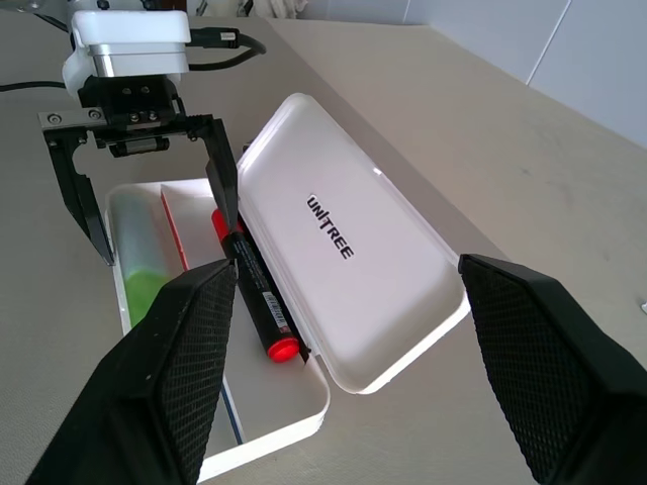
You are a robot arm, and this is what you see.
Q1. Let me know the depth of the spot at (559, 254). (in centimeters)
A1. 36.9

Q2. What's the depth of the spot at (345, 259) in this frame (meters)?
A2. 0.226

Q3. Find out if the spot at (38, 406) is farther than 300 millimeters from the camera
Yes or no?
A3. no

